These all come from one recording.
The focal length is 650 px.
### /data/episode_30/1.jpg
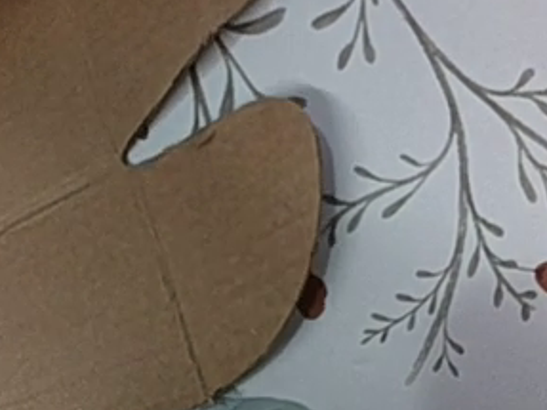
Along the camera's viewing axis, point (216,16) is 12.1 centimeters out.
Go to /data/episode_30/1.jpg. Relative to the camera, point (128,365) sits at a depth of 12.3 centimeters.
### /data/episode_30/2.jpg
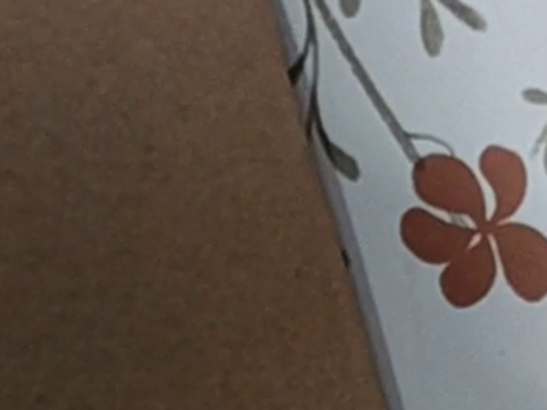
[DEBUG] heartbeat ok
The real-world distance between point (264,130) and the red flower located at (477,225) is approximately 2.5 centimeters.
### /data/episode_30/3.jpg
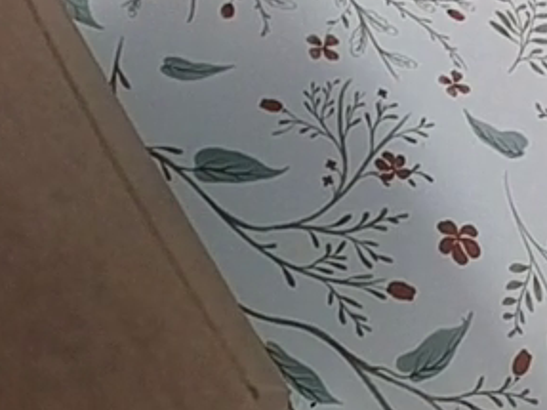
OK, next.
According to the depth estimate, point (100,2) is 25.6 centimeters from the camera.
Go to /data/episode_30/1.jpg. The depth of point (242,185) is 11.6 centimeters.
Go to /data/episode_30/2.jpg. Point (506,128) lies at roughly 6.4 centimeters from the camera.
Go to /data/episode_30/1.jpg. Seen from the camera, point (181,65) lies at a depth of 12.3 centimeters.
